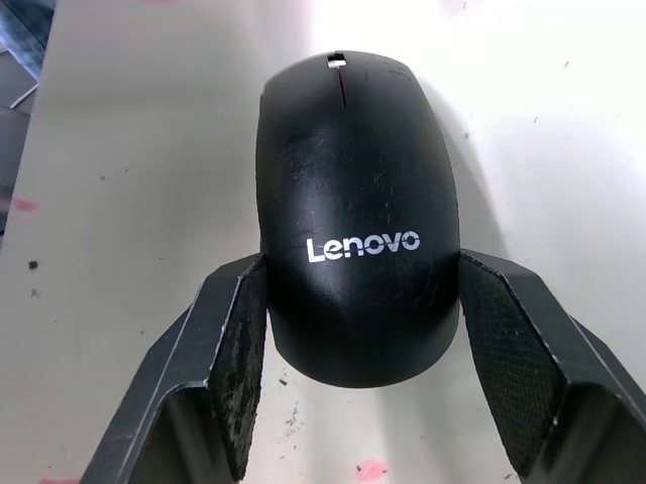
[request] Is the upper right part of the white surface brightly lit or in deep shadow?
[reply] Brightly lit
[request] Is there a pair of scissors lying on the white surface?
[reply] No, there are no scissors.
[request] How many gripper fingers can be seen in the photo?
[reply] Two gripper fingers can be seen.
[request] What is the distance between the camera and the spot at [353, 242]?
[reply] 89 mm
